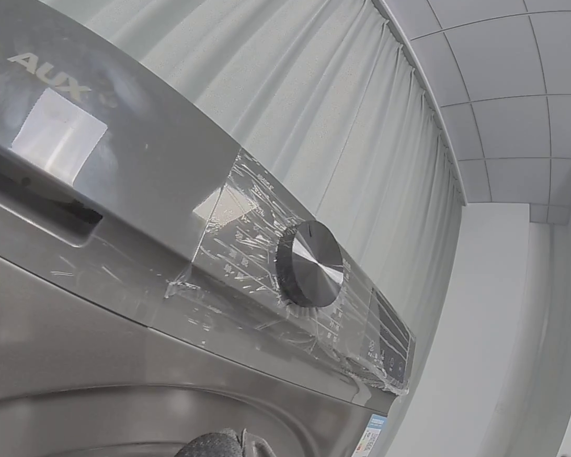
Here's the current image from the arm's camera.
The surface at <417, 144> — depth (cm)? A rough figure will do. 189 centimetres
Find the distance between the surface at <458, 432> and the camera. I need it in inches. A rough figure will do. 63 inches
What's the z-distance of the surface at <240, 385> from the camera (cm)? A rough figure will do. 15 centimetres
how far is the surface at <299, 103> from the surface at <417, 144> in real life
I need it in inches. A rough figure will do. 48 inches
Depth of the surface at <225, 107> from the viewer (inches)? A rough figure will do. 32 inches
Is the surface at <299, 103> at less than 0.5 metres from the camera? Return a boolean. False
